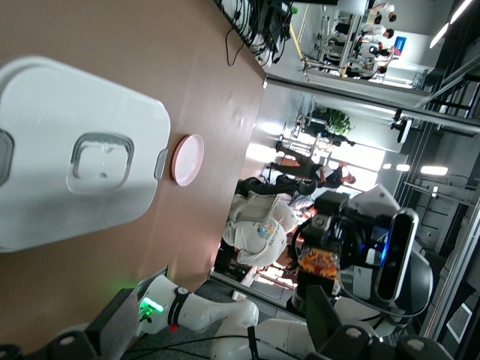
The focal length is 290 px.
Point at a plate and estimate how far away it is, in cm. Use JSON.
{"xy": [189, 153], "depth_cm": 99.0}
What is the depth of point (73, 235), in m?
0.441
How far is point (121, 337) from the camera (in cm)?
13.0
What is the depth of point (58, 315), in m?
0.677
